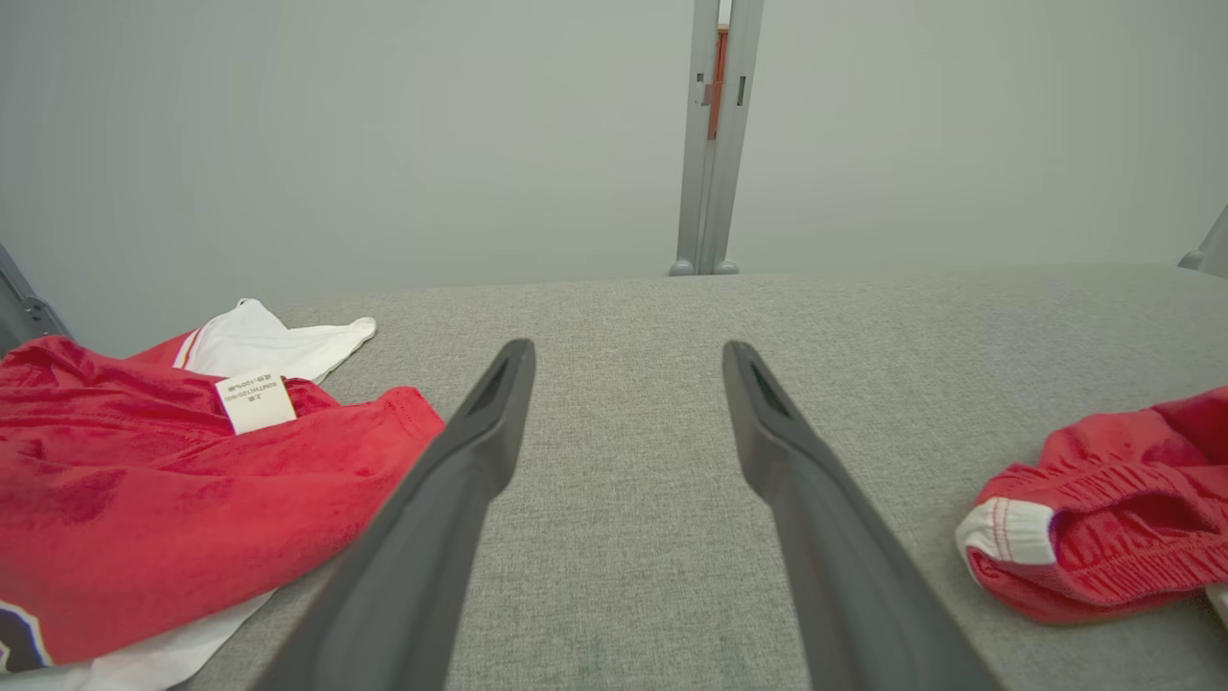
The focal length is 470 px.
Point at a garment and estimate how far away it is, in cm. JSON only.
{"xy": [1094, 531], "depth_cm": 15.9}
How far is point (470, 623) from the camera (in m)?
0.172
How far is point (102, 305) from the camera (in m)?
0.681
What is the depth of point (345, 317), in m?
0.361
